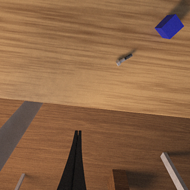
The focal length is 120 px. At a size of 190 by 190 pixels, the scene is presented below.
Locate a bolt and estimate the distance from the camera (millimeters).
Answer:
(123, 59), 210 millimeters

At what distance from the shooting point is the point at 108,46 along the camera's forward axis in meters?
0.206

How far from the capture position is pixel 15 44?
19.9 centimetres

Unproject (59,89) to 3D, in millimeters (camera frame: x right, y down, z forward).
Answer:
(-73, -10, 244)

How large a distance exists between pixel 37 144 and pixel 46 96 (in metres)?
1.406

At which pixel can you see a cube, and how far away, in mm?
(169, 26), 175 mm

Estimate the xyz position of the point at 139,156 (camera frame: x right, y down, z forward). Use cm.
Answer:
(54.0, 75.5, 152.9)

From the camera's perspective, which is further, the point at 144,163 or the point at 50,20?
the point at 144,163

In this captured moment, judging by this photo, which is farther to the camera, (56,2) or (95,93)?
(95,93)

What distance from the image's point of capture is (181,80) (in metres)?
0.240

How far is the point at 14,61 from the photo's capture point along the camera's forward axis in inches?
8.40

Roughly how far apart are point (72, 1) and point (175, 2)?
5.73 inches

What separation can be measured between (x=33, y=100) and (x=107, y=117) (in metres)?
1.017

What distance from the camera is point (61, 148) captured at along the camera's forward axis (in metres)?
1.442

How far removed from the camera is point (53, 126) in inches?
49.73

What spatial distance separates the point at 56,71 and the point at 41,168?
1897mm

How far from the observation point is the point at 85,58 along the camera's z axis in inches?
8.43

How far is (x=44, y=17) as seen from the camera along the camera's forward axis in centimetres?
18.3

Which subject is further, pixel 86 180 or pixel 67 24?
pixel 86 180
